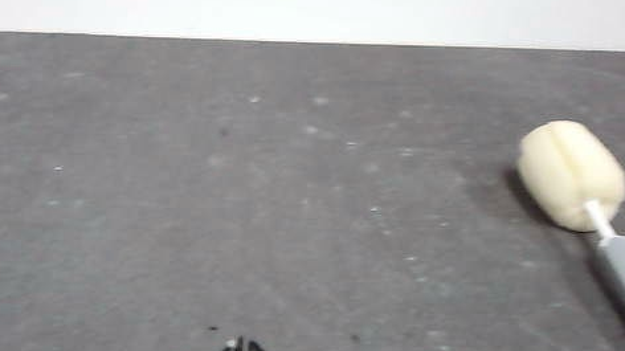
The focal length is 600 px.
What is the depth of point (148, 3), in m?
0.708
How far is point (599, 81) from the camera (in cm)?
64.8
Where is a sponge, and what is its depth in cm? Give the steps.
Pixel: (567, 167)
Endpoints: (537, 203), (604, 147)
Apparent size = sqrt((604 - 537)^2 + (203 - 147)^2) = 87 px
Actual size: about 5.6 cm
Depth = focal length * actual size / apparent size = 600 * 5.6 / 87 = 38.6 cm
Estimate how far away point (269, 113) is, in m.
0.545
